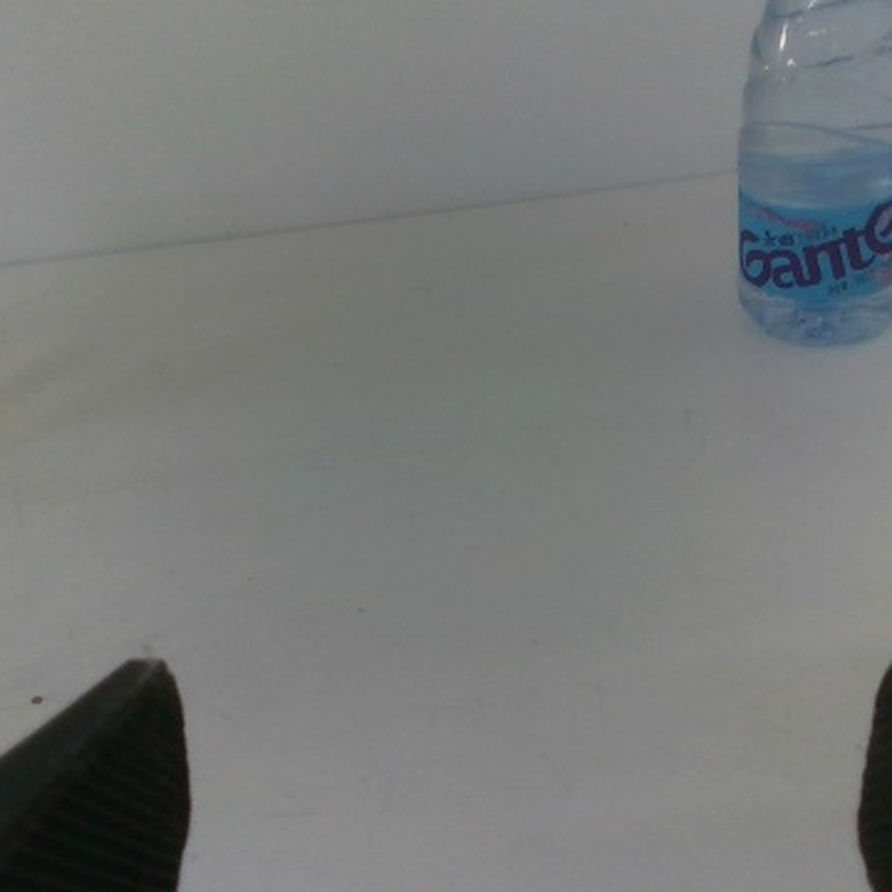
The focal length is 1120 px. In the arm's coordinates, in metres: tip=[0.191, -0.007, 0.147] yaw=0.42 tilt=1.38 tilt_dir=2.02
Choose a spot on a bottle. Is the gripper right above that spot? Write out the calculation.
Bottle: pixel (826, 169)
Spot straight below the gripper: below the image
Gap right in the image: about 0.120 m
Gap up in the image: about 0.324 m
Image right, in the arm's axes = (cos(yaw), sin(yaw)) = (cos(0.42), sin(0.42)) = (0.913, 0.408)
Image up, in the arm's axes = (-sin(yaw), cos(yaw)) = (-0.408, 0.913)
Move = gap right * image right + gap up * image up = 0.120 * (0.913, 0.408) + 0.324 * (-0.408, 0.913) = (-0.023, 0.345) m
New position = tip + move = (0.191, -0.007) + (-0.023, 0.345) = (0.168, 0.338) m
Length of the move = sqrt((-0.023)^2 + 0.345^2) = 0.346 m
Lined up (within 0.02 m)? 0.346 >= 0.02, so no
